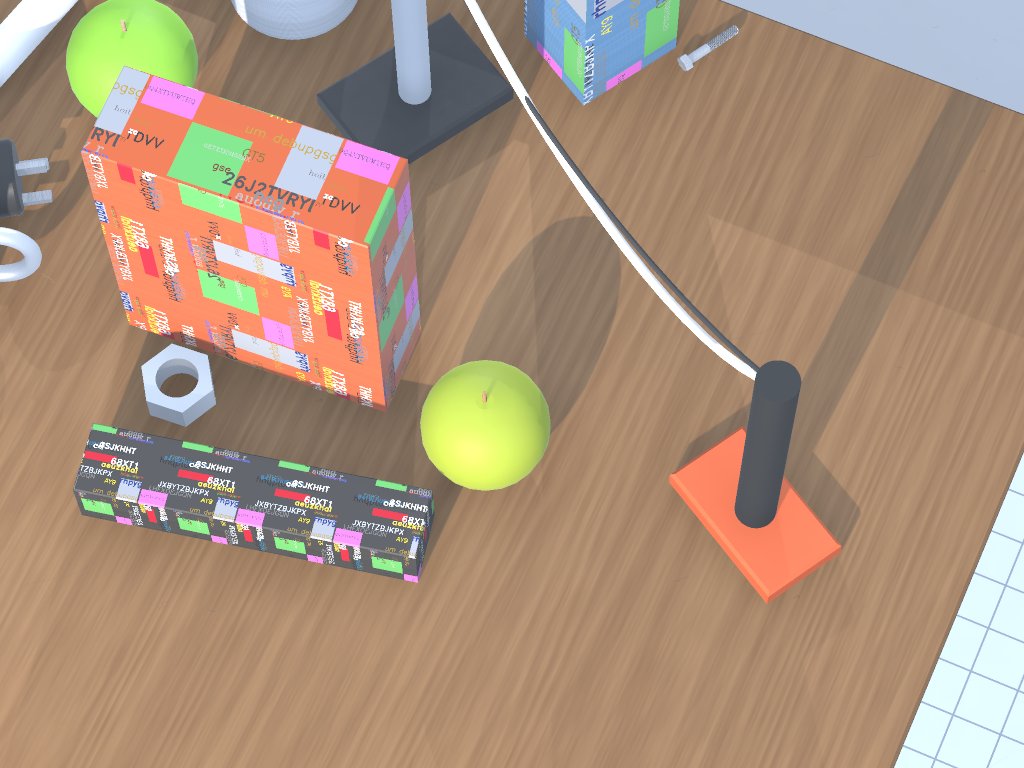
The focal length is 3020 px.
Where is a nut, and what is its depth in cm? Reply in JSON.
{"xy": [169, 367], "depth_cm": 174.7}
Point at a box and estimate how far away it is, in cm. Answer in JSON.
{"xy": [255, 502], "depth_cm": 168.2}
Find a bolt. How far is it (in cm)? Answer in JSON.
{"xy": [706, 48], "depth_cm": 183.8}
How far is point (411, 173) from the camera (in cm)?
181.2
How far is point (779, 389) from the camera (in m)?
1.54
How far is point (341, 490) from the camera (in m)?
1.69
